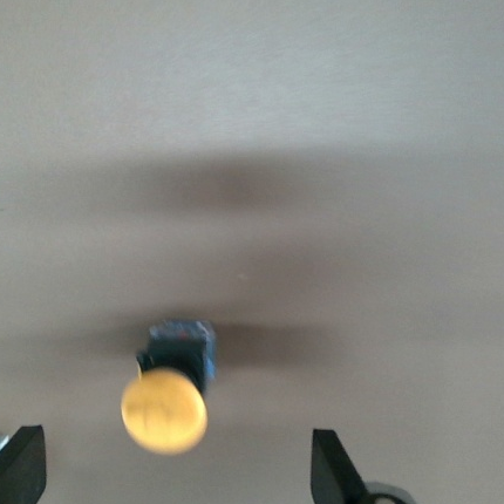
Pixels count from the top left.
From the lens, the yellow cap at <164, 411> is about 20.1 cm away.
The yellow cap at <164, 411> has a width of 3.7 cm.
